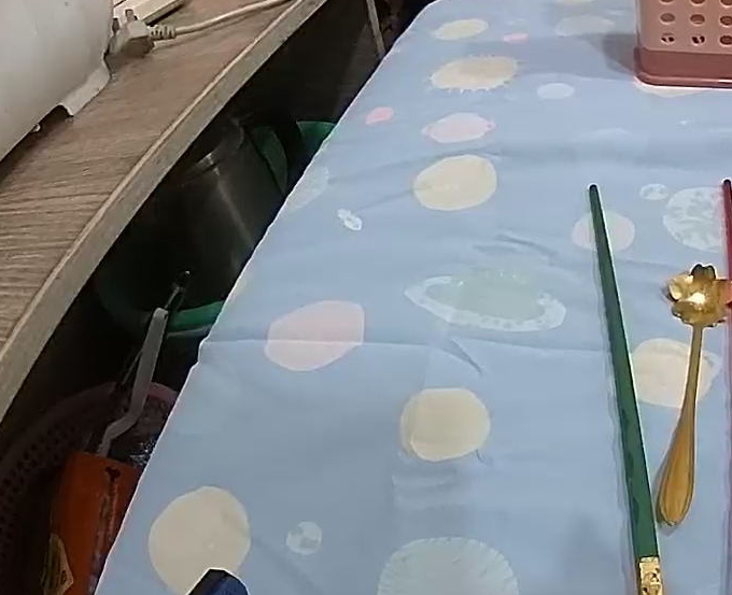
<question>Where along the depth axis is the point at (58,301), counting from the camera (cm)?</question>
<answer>28.8cm.</answer>
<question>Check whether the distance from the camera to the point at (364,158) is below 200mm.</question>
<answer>No.</answer>
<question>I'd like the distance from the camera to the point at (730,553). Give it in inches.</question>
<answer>7.0in.</answer>
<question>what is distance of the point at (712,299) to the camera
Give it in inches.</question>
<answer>9.8in.</answer>
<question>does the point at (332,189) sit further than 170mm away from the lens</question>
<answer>Yes.</answer>
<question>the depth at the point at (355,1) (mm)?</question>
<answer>700mm.</answer>
